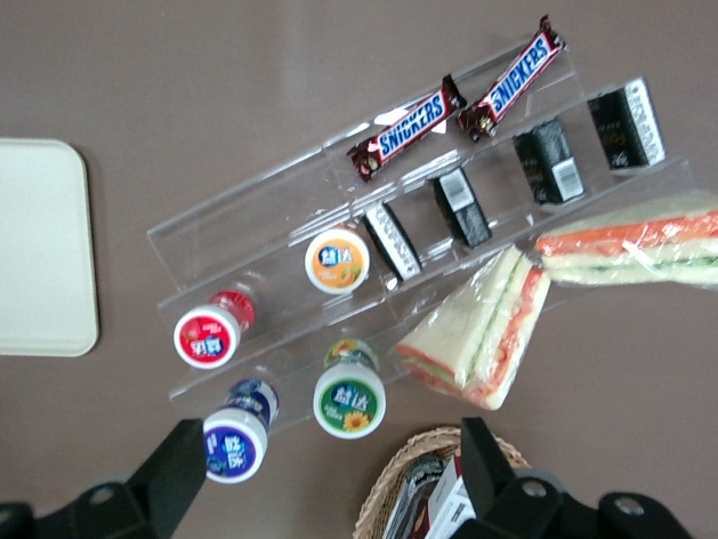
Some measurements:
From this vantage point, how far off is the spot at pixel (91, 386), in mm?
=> Roughly 577mm.
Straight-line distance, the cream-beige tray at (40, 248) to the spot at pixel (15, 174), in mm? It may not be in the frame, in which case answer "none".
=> Roughly 92mm.
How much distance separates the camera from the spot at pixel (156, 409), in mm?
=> Roughly 581mm.
